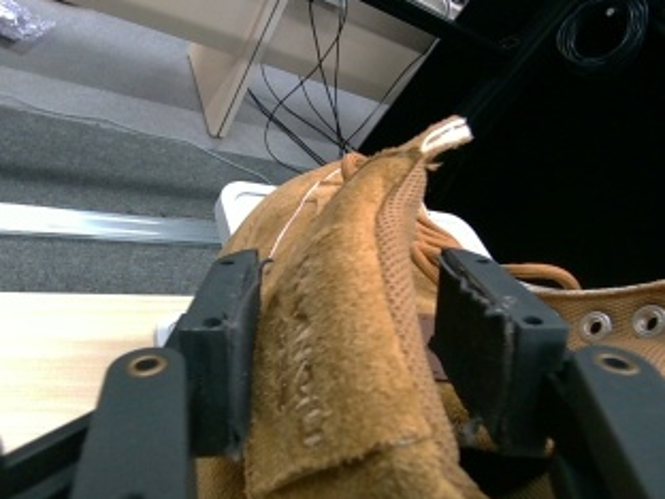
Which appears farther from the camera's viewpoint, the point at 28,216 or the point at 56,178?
the point at 56,178

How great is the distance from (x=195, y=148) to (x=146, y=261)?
54.9 centimetres

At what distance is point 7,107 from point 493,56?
1.343 metres

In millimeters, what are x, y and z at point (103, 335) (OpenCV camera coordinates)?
(-186, 70, 366)

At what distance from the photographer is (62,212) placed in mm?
1155

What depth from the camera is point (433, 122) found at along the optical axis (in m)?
1.316

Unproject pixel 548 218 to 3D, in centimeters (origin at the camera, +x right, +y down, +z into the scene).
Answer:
(54.7, -7.8, 119.4)

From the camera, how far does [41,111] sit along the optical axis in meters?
1.354

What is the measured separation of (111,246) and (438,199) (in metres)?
0.921

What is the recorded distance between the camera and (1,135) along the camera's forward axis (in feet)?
4.014

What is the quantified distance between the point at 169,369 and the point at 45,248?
4.000 feet

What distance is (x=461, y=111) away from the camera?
1.256 m

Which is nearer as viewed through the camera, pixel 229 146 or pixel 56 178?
pixel 56 178

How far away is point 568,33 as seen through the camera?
1053mm

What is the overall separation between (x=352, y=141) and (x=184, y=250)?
0.857 m

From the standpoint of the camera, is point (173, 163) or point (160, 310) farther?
point (173, 163)

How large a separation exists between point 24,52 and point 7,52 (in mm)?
53

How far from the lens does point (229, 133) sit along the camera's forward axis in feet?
5.774

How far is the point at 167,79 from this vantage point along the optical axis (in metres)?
1.781

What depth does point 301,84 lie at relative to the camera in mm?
2014

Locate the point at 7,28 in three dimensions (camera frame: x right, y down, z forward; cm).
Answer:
(-107.8, -73.2, 148.0)

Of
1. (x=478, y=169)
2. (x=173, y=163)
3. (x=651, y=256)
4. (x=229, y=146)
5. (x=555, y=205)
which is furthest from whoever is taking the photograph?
(x=229, y=146)

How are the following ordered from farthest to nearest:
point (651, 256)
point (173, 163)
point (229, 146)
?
point (229, 146), point (173, 163), point (651, 256)
